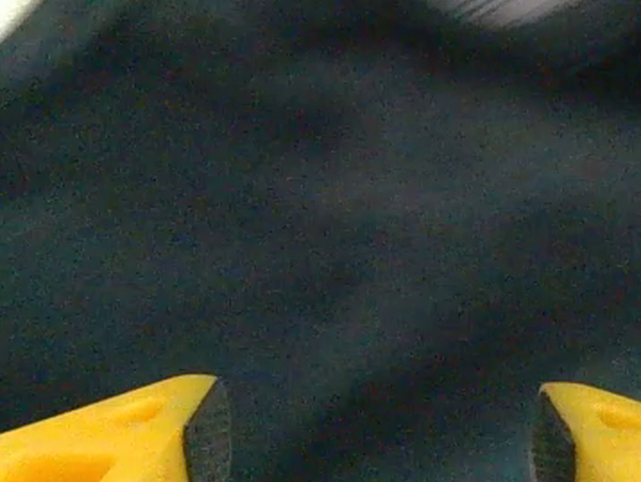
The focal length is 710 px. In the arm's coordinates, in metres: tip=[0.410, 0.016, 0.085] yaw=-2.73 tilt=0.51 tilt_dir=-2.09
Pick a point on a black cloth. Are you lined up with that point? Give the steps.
Black cloth: at (233, 162)
Going straight down, the gripper lands at: (268, 284)
Gap right in the picture ≈ -0.005 m
Gap up in the picture ≈ 0.025 m
Picture right, in the arm's axes = (cos(yaw), sin(yaw)) = (cos(-2.73), sin(-2.73)) = (-0.916, -0.400)
Picture up, in the arm's axes = (-sin(yaw), cos(yaw)) = (0.400, -0.916)
Move = gap right × picture right + gap up × picture up = -0.005 × (-0.916, -0.400) + 0.025 × (0.400, -0.916) = (0.015, -0.021) m
Goal = tip + move = (0.410, 0.016) + (0.015, -0.021) = (0.425, -0.005) m
Distance to move = √(0.015² + (-0.021)²) = 0.026 m
Lined up (within 0.02 m)? 0.026 ≥ 0.02, so no
